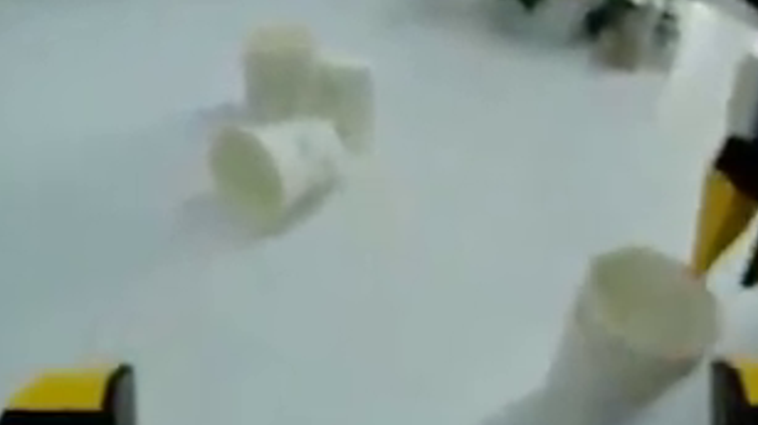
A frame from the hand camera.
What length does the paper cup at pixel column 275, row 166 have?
9.7 cm
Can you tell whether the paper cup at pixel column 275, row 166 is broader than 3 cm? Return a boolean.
true
